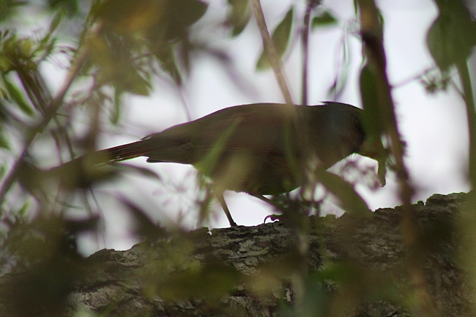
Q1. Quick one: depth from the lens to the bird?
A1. I'd say 52.2 centimetres.

